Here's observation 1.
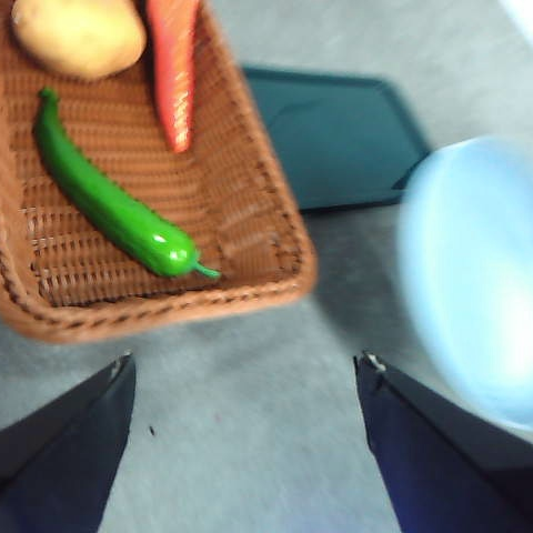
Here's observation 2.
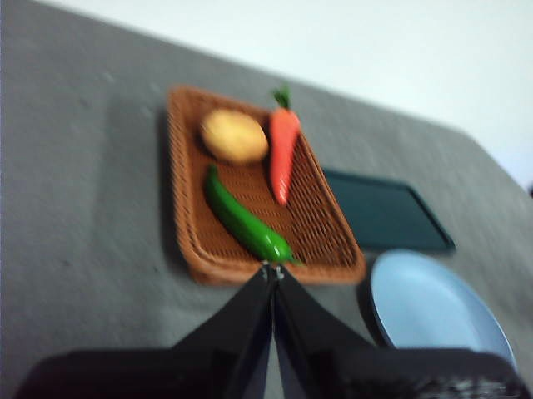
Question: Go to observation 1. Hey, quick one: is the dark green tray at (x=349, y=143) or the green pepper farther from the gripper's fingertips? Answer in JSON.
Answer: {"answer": "dark green tray"}

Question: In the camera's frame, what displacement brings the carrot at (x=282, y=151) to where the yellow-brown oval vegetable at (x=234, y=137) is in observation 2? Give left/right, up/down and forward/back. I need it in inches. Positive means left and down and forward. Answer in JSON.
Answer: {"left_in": 2.3, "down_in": -0.5, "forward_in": -1.5}

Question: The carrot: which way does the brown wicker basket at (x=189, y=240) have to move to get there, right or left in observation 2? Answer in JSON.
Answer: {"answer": "right"}

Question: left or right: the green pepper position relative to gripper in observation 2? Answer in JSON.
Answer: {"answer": "left"}

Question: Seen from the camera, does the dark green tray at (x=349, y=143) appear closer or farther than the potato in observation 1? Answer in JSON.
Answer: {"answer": "farther"}

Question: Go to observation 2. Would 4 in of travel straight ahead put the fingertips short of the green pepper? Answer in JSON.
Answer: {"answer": true}

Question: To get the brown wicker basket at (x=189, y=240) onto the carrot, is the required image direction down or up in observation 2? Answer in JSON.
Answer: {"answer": "up"}

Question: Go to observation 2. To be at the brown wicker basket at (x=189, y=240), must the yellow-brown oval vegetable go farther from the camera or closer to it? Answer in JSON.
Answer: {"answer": "closer"}

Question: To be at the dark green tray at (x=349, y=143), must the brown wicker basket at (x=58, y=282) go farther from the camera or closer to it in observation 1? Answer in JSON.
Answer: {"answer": "farther"}

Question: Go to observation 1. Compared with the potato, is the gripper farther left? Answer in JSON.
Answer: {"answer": false}

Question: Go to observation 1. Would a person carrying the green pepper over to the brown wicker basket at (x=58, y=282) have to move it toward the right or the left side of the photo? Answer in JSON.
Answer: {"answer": "left"}

